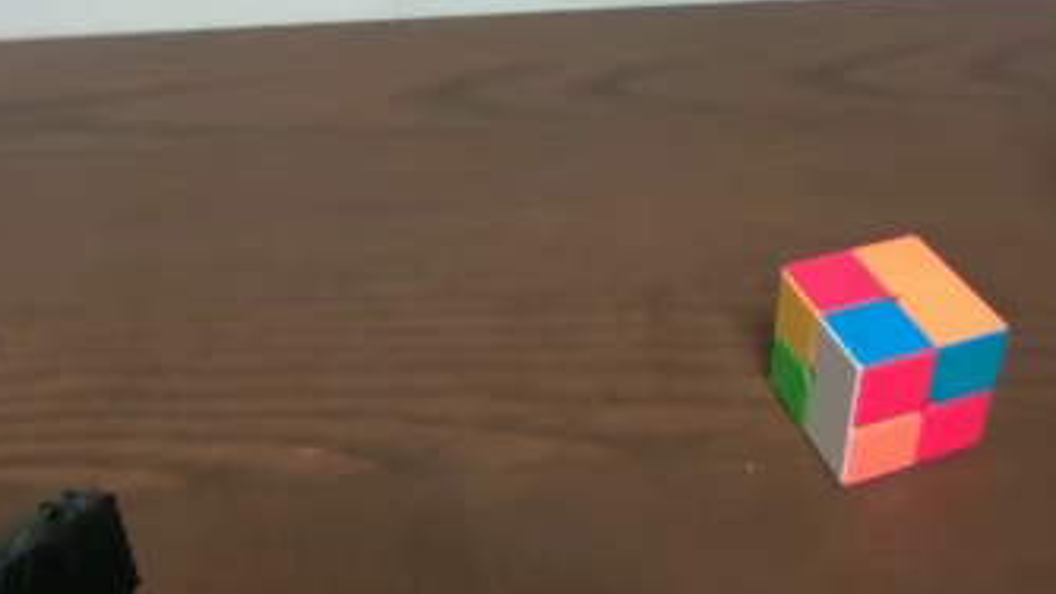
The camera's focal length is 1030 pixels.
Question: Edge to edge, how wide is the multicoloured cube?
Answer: Around 7.3 cm.

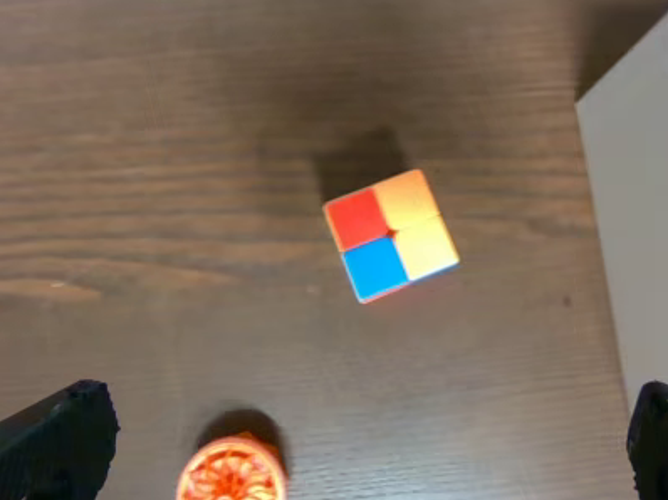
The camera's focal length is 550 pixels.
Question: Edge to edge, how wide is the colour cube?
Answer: Around 5.0 cm.

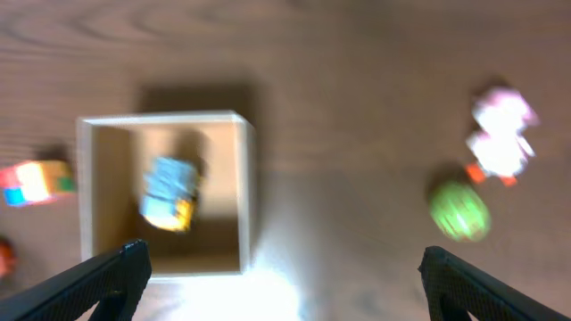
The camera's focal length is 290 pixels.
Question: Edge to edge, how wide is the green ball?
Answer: Around 6.3 cm.

